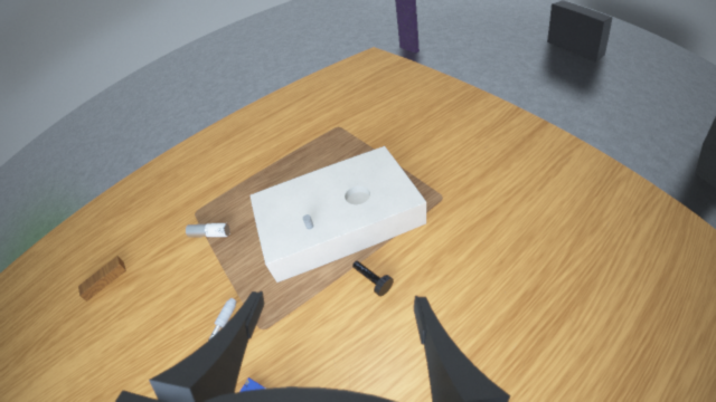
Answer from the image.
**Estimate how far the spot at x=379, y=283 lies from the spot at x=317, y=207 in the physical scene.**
12.2cm

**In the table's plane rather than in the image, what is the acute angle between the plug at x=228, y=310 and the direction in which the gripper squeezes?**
71°

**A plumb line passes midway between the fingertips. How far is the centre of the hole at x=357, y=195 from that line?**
22.9cm

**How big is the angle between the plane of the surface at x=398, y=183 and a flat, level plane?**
0°

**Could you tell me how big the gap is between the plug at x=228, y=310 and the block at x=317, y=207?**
5.3cm

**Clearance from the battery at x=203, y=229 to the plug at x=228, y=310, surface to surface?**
9.9cm

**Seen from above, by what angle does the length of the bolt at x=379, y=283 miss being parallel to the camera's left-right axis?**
45°

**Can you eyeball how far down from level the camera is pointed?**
46°

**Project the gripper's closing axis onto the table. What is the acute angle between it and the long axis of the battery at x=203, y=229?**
2°

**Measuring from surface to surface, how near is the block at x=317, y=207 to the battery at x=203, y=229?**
4.5cm

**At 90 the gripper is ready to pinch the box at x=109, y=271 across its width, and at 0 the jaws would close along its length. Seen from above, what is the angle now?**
41°

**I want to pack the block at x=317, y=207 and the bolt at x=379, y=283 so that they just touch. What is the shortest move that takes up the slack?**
2.1cm

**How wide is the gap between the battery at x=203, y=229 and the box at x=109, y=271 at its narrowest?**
11.7cm

